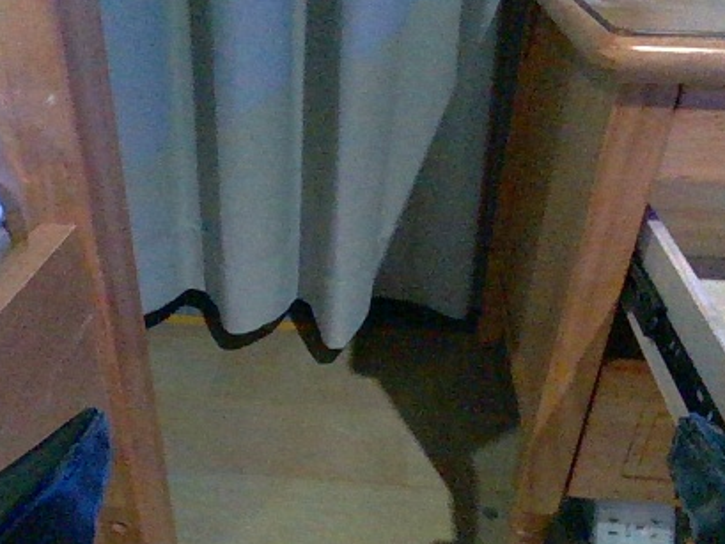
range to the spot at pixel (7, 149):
37.5 cm
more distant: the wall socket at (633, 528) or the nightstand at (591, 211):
The wall socket
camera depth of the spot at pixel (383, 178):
84.4 cm
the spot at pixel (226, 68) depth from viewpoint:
73.0 cm
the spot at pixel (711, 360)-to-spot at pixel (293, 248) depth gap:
52.2 cm
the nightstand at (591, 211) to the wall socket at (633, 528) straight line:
38.3 cm
